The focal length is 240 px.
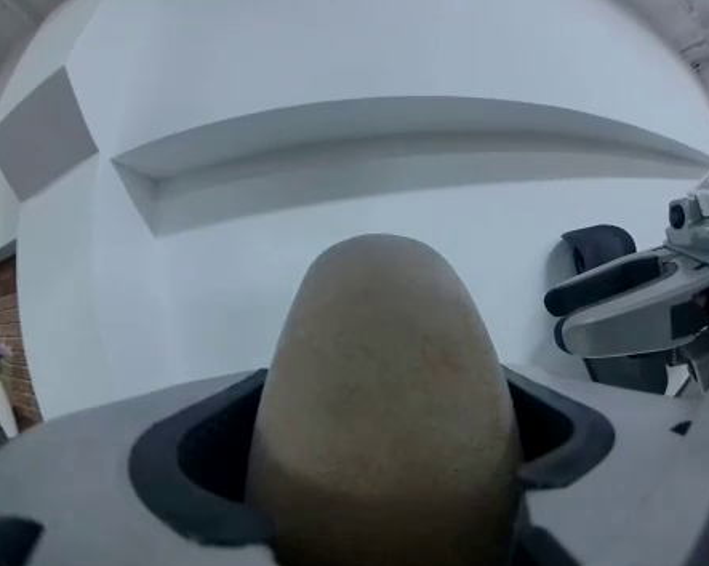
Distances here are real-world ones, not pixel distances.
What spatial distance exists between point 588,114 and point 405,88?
22.32 inches

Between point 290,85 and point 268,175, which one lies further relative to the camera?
point 268,175

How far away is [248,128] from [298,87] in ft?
0.42

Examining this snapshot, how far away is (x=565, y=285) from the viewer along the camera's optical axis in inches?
6.03

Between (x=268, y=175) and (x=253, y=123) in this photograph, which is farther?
(x=268, y=175)

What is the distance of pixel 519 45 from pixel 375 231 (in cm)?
67.3

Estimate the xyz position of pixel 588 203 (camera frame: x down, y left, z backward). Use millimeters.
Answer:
(-245, -775, -559)

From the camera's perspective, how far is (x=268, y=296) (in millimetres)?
537

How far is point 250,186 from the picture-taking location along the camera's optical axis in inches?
20.87

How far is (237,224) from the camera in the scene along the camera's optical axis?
20.94 inches

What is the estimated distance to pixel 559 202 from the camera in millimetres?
556

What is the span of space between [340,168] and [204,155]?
0.32 m

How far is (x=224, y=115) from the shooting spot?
364mm

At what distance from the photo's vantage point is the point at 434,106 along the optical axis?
40.9cm

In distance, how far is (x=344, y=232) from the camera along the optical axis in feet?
1.77

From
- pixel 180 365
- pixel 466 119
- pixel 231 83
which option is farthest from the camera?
pixel 180 365

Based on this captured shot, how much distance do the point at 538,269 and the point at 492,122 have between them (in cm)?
42.4

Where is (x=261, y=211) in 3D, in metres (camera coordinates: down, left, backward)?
(-0.161, 0.219, -0.533)

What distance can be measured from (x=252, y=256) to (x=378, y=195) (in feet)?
1.07

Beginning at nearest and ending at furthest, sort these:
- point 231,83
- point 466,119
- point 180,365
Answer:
point 231,83 → point 466,119 → point 180,365

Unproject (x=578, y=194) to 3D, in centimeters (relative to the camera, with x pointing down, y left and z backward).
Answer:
(-27.4, -72.8, -55.7)

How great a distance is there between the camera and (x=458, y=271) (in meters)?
0.55

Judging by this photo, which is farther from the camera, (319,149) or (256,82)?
(319,149)
